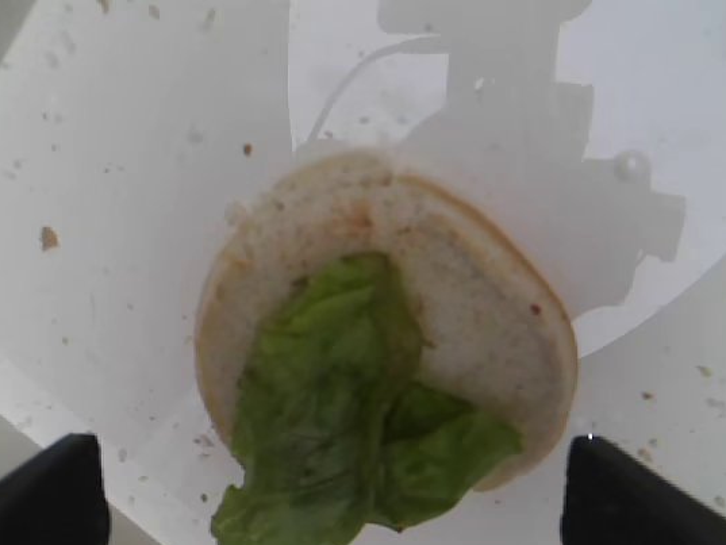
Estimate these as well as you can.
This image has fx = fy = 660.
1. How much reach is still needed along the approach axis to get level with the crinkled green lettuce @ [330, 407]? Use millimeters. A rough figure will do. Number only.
26
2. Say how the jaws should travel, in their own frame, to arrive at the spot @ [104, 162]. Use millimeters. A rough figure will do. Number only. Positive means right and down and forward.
(-55, -48, +62)
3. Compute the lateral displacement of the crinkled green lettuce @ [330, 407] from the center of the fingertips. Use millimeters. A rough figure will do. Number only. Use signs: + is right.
-1
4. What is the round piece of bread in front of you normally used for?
Making a sandwich or burger
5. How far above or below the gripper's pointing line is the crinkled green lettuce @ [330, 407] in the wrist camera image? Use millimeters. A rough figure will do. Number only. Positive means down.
-1
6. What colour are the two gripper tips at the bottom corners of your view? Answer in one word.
Black
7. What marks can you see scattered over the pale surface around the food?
Small brownish specks, like crumbs
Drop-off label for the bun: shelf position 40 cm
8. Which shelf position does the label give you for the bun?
The label gives shelf position 40 cm for the bun.
